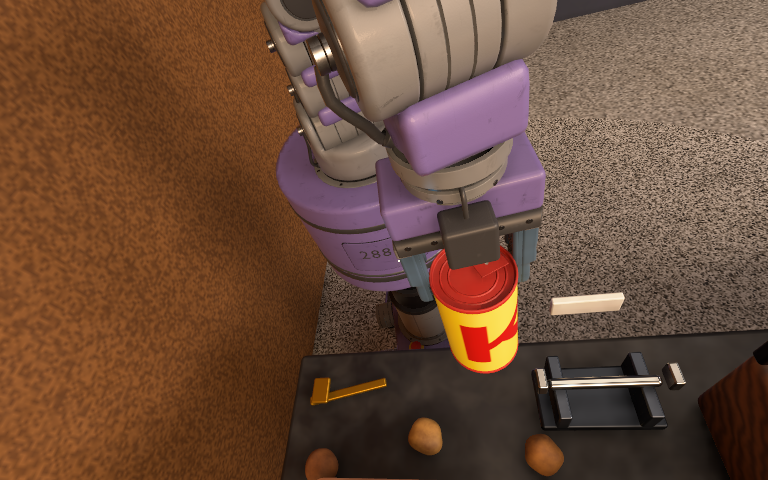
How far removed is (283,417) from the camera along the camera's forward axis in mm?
1438

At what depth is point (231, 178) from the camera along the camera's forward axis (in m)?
1.302

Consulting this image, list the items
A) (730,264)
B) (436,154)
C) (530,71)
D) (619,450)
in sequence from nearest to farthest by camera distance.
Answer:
(436,154), (619,450), (730,264), (530,71)

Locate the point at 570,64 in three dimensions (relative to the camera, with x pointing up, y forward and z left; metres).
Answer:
(1.148, 2.520, -1.220)

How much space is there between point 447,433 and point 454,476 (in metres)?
0.053

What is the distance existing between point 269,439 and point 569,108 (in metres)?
2.292

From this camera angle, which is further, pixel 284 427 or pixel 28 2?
pixel 284 427

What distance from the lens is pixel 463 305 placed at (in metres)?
0.287

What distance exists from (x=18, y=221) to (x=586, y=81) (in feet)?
8.906

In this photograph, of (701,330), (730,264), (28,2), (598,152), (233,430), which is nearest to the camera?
(28,2)

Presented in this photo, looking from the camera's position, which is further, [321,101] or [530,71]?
[530,71]

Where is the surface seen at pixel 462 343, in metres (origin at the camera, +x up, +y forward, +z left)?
(-0.089, 0.331, -0.067)

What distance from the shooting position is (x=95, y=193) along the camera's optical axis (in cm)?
82.0

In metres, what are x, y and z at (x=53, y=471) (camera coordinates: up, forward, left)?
(-0.409, 0.680, 0.584)

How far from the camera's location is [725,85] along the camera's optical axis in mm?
2070

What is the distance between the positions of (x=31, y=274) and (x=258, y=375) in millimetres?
774

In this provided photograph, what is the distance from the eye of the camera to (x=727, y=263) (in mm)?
1514

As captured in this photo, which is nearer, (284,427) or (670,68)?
(284,427)

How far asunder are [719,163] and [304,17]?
213.6 cm

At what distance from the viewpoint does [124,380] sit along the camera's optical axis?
0.833m

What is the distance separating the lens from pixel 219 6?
1.357 metres

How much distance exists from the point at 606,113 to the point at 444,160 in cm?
243.5

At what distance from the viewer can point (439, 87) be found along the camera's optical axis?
0.520 feet
